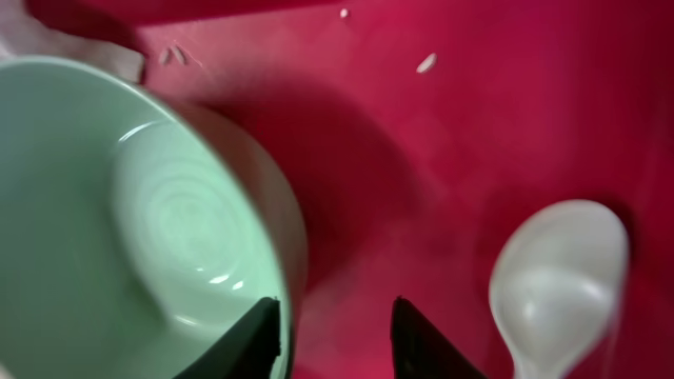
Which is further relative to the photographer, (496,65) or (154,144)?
(154,144)

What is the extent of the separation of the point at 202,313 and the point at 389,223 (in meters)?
0.082

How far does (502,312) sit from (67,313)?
14.7 cm

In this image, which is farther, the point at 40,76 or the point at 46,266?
the point at 46,266

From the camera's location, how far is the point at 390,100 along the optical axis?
10.3cm

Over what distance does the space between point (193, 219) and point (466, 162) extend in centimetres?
9.4

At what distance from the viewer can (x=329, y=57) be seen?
0.104 metres

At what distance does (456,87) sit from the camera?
0.098 meters

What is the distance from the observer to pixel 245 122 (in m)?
0.117

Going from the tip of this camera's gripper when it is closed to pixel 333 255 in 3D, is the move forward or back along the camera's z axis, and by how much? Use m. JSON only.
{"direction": "forward", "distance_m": 0.028}

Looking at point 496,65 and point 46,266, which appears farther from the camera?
point 46,266

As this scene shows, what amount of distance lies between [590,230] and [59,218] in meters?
0.167

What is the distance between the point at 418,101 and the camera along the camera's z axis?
0.101 metres

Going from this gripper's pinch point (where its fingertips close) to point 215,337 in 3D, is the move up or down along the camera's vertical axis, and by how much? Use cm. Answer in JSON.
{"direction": "down", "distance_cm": 2.4}

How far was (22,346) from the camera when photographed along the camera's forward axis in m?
0.114

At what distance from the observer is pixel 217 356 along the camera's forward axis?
2.41 inches

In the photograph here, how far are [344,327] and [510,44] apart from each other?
0.109m

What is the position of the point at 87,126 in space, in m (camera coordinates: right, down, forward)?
(-0.078, -0.020, 0.108)

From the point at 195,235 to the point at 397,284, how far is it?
75 mm

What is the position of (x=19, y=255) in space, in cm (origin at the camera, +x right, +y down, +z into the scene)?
(-10.5, 2.2, 11.3)

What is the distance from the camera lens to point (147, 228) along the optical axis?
12.8cm

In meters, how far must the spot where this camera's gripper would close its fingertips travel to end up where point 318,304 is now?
0.037

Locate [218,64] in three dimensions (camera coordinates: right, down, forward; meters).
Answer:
(-0.039, -0.041, 0.114)

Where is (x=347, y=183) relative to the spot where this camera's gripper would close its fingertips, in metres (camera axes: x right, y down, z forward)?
(0.005, -0.036, 0.019)

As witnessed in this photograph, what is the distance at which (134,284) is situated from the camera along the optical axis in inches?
5.27
